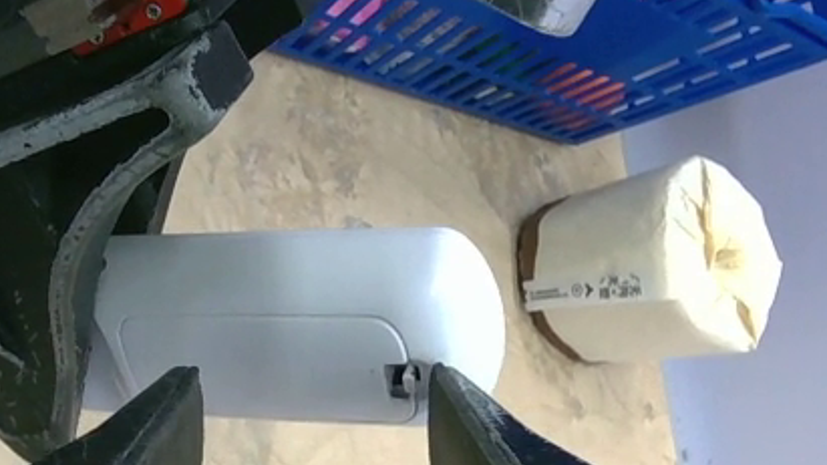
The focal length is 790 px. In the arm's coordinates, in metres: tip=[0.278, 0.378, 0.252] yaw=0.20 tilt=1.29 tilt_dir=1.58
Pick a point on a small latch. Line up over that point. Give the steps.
Small latch: pixel (401, 379)
Spot straight below the gripper: (293, 390)
Gap right in the image ≈ 0.014 m
Gap up in the image ≈ 0.000 m
Image right, in the arm's axes = (cos(yaw), sin(yaw)) = (cos(0.20), sin(0.20)) = (0.980, 0.199)
Image up, in the arm's axes = (-sin(yaw), cos(yaw)) = (-0.199, 0.980)
Move = gap right × image right + gap up × image up = 0.014 × (0.980, 0.199) + 0.000 × (-0.199, 0.980) = (0.014, 0.003) m
New position = tip + move = (0.278, 0.378) + (0.014, 0.003) = (0.292, 0.381) m
Distance to move = √(0.014² + 0.003²) = 0.014 m
Lined up already (within 0.02 m)? 0.014 < 0.02, so yes
